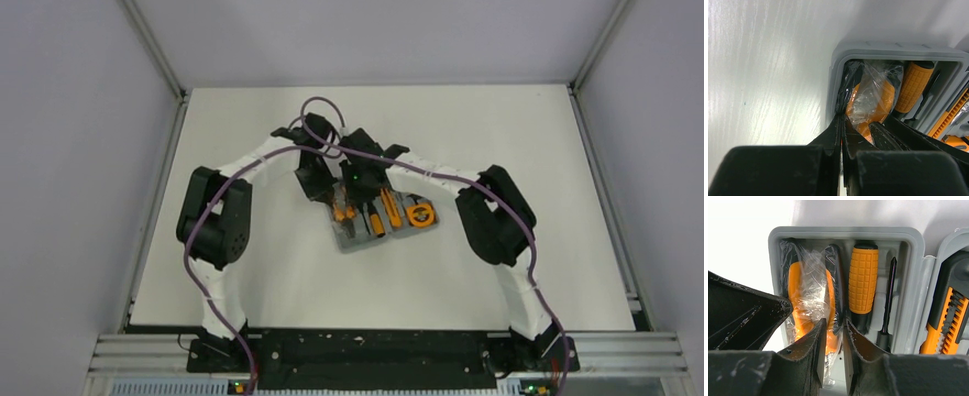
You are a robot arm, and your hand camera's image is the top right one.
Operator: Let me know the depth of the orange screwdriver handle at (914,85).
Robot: 5.3 in
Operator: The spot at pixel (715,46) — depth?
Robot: 4.1 in
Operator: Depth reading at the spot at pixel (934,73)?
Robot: 5.7 in
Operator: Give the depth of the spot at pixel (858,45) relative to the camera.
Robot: 4.5 in
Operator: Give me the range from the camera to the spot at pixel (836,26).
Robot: 4.3 in
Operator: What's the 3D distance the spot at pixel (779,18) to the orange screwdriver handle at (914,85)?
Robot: 4.5 in
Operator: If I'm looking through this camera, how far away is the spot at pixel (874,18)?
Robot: 4.3 in
